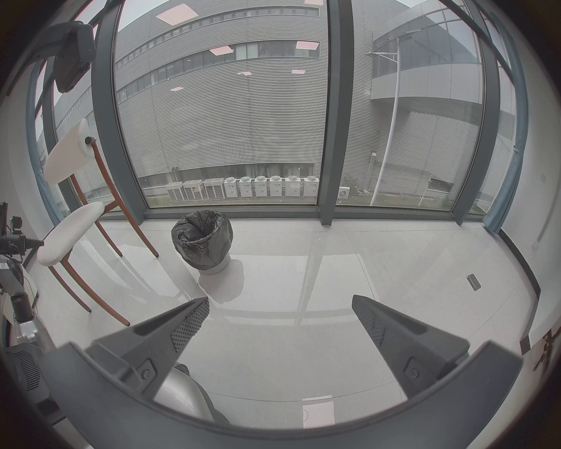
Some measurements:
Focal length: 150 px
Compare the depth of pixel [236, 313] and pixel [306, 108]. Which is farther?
pixel [306, 108]
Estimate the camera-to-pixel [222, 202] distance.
106.7cm
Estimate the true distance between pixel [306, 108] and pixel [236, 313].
101.2cm
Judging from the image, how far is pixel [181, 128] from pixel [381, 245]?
139.1cm
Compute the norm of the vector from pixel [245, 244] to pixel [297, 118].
73.9cm
